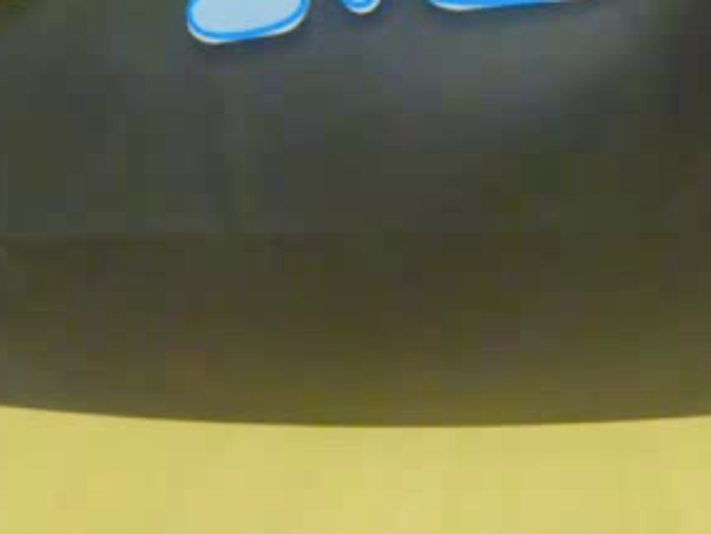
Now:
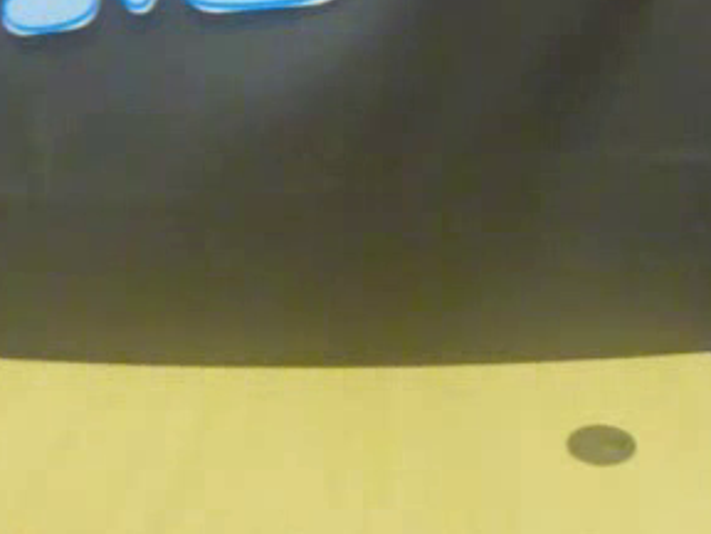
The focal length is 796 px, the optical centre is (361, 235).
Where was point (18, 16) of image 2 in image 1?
[207, 20]
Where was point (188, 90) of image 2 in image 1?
[422, 101]
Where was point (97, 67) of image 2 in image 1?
[306, 79]
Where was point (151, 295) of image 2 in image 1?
[377, 341]
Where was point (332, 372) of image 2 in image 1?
[596, 426]
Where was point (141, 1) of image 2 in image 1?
out of view
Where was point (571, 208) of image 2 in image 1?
out of view
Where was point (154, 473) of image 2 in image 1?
out of view
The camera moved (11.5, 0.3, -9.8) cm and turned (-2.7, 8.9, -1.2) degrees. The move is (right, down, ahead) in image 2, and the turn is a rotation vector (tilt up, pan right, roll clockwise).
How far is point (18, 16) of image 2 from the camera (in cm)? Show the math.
Same point in image 1: (207, 20)
Lens distortion: too large to triangulate
Depth ≈ 70.1 cm
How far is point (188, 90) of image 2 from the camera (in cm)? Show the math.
Same point in image 1: (422, 101)
Lens distortion: too large to triangulate
Depth ≈ 69.2 cm
